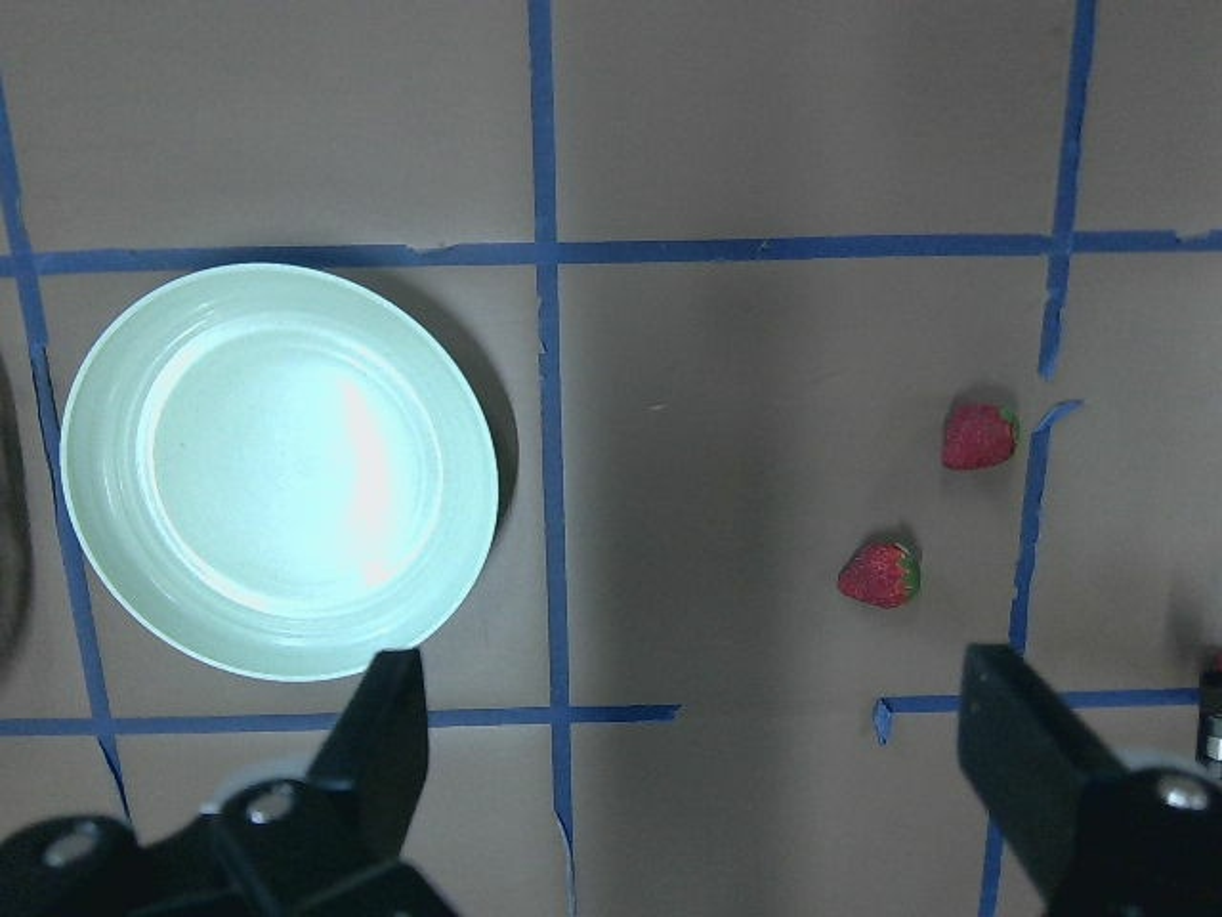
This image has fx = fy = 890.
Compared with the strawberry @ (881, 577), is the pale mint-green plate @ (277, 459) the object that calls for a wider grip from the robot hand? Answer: Yes
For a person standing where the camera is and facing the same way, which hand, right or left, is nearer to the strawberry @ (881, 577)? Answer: Right
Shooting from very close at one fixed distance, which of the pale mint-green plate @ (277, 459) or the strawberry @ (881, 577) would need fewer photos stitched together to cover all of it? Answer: The strawberry
